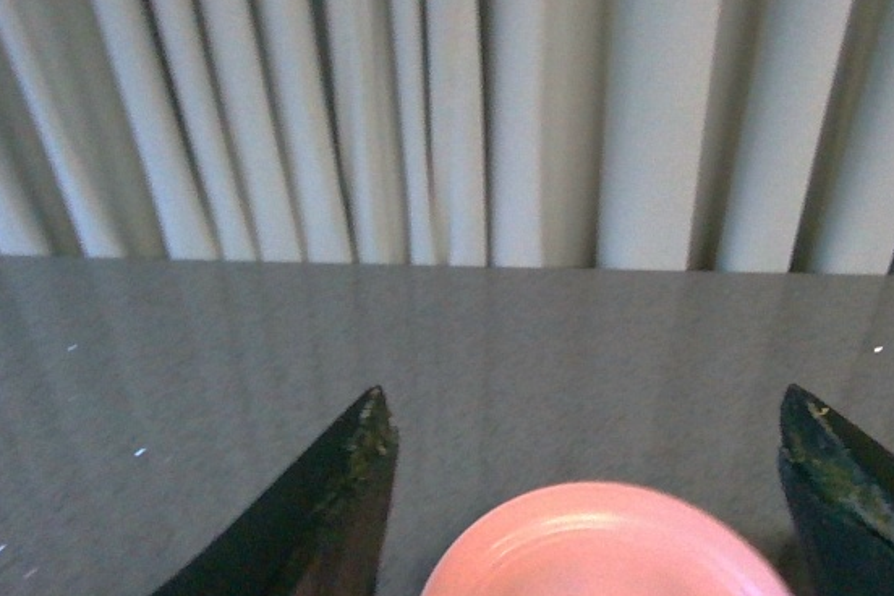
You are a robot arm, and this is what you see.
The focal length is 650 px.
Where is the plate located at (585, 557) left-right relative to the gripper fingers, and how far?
right 3.1 cm

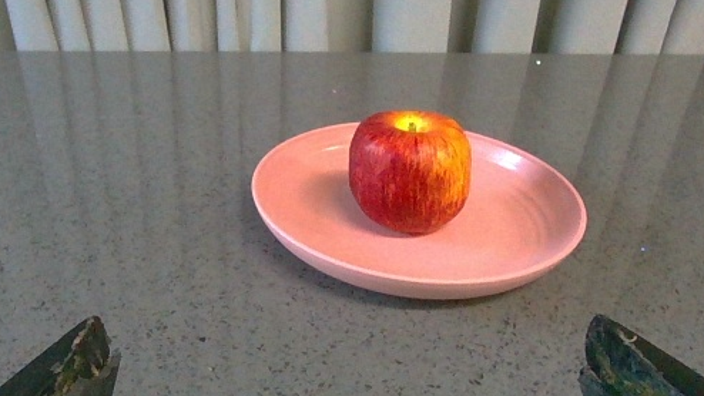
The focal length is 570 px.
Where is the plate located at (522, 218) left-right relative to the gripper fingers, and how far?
right 13.4 cm

